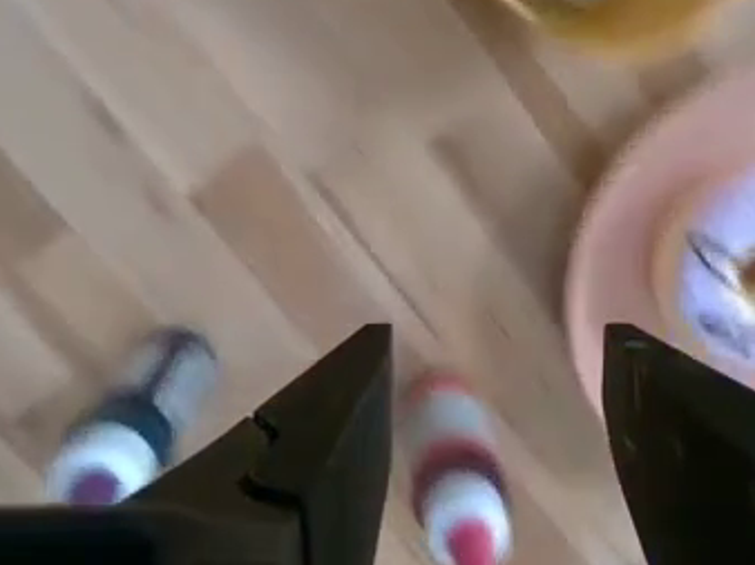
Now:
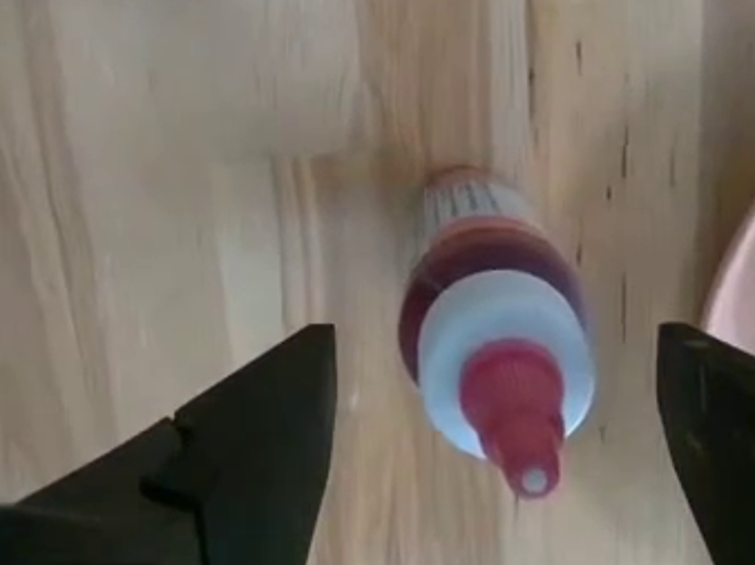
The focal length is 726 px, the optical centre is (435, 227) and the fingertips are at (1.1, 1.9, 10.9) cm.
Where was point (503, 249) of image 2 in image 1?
[458, 451]
